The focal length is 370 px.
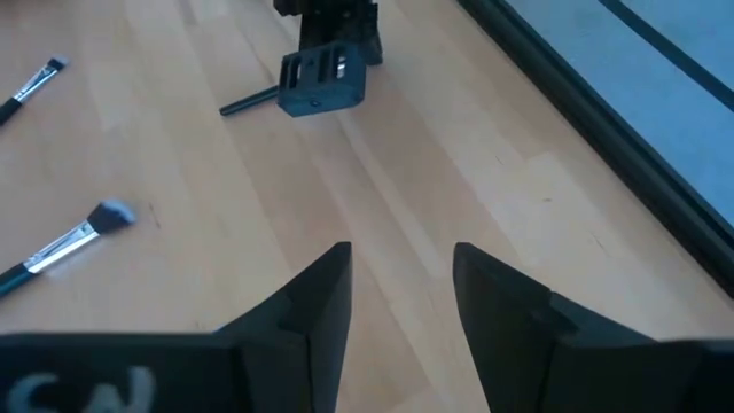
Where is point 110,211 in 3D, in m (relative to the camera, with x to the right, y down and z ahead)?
(-0.184, 0.002, 0.273)

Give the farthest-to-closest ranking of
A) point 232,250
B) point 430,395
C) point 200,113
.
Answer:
point 200,113, point 232,250, point 430,395

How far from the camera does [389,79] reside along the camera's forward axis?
0.331m

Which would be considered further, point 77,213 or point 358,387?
point 77,213

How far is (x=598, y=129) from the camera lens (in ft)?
0.955

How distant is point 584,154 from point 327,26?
21.8 centimetres

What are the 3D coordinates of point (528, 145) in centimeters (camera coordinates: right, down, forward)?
(13.2, -5.1, 29.9)

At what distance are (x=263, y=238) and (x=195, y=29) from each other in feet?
0.771

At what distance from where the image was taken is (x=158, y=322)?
0.804 feet

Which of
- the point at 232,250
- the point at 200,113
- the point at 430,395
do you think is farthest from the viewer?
the point at 200,113

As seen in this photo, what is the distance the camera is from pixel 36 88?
333mm

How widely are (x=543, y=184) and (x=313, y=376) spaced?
0.267m

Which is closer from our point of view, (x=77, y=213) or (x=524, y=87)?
(x=77, y=213)

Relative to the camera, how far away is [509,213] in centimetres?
27.4

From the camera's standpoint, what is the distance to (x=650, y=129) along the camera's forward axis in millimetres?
1321

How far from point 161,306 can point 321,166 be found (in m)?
0.148

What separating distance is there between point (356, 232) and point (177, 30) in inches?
10.85

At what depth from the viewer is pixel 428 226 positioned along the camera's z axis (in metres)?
0.271

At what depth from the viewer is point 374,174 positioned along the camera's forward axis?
11.41 inches

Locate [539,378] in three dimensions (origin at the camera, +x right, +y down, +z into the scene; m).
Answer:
(0.030, 0.029, 0.064)

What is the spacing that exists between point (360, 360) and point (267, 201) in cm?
13.1

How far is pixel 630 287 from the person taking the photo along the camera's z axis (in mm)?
249

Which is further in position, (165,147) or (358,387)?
(165,147)
